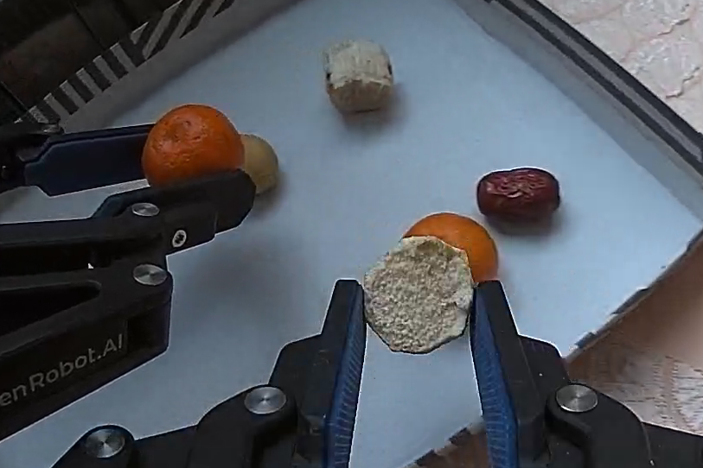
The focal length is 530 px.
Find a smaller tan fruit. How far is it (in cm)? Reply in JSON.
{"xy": [265, 163], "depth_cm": 20.0}
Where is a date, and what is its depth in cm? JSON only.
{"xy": [511, 195], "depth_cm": 17.5}
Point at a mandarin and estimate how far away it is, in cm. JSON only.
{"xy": [194, 140], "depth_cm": 15.4}
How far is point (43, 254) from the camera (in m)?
0.09
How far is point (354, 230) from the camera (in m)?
0.20
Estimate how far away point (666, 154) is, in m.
0.17
